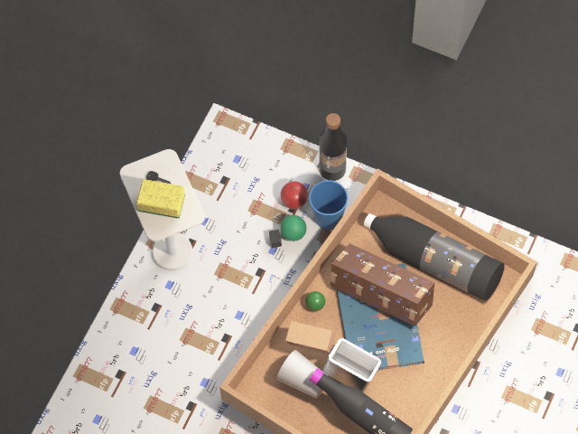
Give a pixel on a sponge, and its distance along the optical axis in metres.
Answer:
[161,198], 3.529 metres

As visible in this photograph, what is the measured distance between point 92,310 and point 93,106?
0.626 m

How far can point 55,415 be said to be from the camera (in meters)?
3.687

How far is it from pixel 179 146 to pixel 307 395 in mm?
1442

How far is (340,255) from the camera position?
374.2cm

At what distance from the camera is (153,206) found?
3.524m

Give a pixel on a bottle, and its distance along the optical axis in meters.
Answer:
(359,407), 3.591 meters

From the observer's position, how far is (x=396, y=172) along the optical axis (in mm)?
4928

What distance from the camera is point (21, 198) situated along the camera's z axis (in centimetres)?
491.2

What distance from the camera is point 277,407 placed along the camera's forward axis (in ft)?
12.086

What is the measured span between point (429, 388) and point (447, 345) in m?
0.103

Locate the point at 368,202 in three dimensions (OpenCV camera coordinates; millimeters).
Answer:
(173, -33, 3867)

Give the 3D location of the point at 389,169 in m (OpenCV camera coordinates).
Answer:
(0.281, -0.132, 4.932)

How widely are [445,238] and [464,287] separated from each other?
113 millimetres

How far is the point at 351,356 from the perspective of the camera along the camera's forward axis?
3697 millimetres

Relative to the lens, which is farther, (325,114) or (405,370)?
(325,114)

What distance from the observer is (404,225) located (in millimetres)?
3751

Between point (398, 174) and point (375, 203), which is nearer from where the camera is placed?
point (375, 203)
